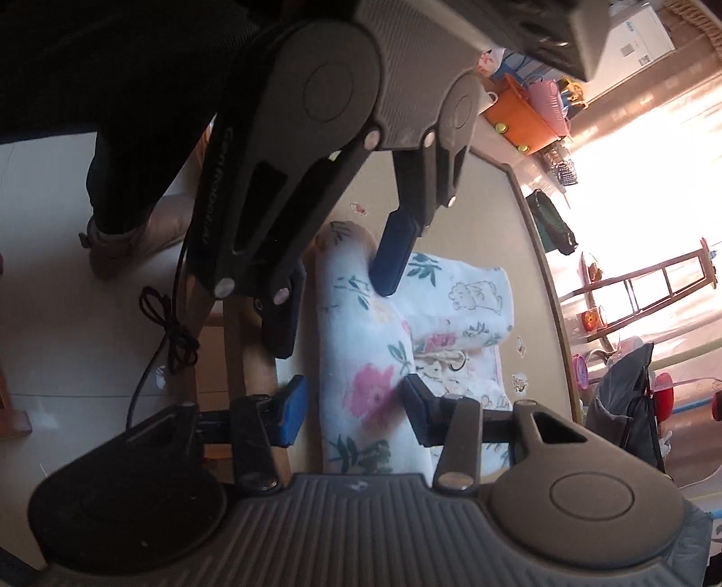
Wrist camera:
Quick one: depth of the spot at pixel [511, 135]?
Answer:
Looks like 1.90 meters.
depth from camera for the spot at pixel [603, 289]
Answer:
Somewhere near 1.75 meters.
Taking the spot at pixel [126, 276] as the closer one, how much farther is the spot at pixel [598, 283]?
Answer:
Approximately 1.10 meters.
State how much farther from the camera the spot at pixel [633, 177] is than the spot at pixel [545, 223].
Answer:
Around 0.71 meters, I think.
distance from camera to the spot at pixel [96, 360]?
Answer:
Looks like 0.47 meters.
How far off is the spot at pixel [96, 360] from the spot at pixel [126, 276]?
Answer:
Roughly 0.17 meters.
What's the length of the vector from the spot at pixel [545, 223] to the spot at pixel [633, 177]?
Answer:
About 1.74 meters, straight-line.
